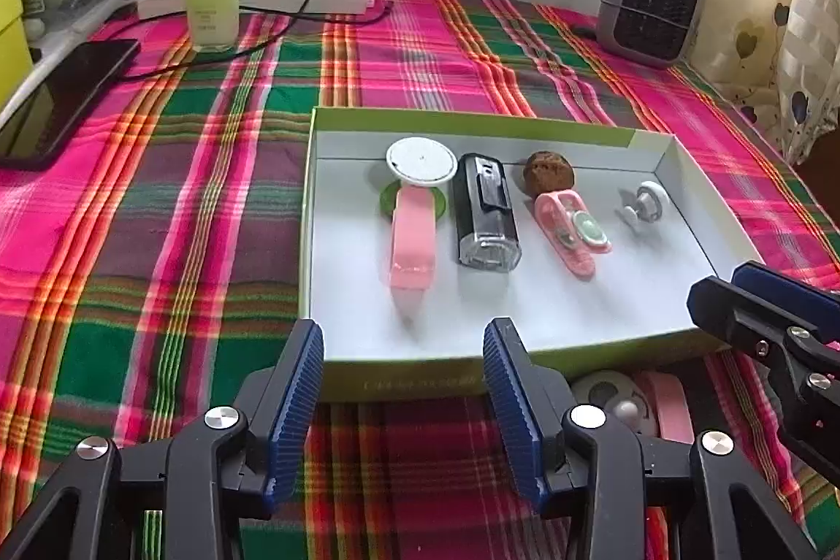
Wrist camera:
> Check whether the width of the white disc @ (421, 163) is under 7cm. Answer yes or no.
Yes
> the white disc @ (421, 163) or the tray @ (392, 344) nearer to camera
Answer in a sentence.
When the white disc @ (421, 163) and the tray @ (392, 344) are compared by distance to the camera, the closer is the tray.
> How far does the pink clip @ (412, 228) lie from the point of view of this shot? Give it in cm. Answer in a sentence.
From where the picture was taken, the pink clip @ (412, 228) is about 19.4cm away.
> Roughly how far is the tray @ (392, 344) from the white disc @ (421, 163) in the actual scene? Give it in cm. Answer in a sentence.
Measured in 3D, the distance from the tray @ (392, 344) to the white disc @ (421, 163) is 8.6cm.
